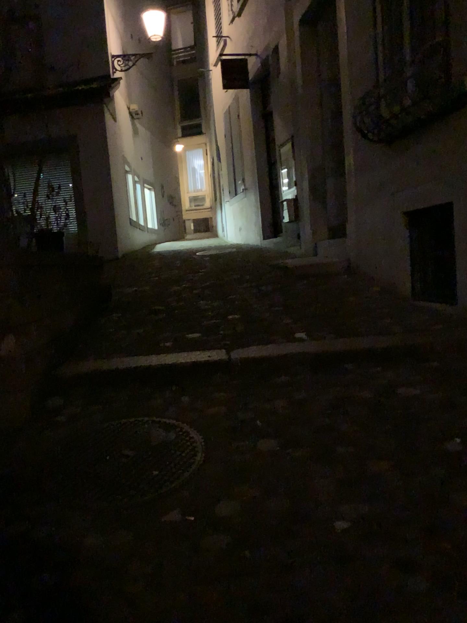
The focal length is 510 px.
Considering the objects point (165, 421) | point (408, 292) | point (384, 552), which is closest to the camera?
point (384, 552)

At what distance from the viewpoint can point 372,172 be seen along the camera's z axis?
15.4 feet

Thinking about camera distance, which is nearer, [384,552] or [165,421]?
[384,552]

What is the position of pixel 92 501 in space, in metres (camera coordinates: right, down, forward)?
(-0.53, 0.75, 1.96)

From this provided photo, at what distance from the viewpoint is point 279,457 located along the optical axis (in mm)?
2207

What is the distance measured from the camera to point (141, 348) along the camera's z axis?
3461 mm

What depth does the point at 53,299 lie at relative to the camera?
3186 millimetres

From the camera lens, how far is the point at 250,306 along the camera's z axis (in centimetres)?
435

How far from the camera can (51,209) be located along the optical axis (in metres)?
4.45

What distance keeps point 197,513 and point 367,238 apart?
3628mm

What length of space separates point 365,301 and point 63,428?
2680 mm

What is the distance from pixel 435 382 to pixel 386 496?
1081mm

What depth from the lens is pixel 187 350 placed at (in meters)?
3.40

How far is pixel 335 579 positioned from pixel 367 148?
13.1 feet

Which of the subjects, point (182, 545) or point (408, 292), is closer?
point (182, 545)

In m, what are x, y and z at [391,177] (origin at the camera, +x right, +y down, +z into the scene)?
(1.36, -1.09, 4.39)

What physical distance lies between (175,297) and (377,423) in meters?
2.62

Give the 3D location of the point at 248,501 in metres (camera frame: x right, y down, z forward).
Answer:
(0.06, 0.74, 1.92)

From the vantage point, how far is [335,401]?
269cm

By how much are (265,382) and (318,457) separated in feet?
2.59

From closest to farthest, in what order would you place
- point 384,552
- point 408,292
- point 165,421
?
point 384,552, point 165,421, point 408,292

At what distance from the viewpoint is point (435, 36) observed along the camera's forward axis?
11.3 ft

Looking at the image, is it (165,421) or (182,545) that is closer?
(182,545)
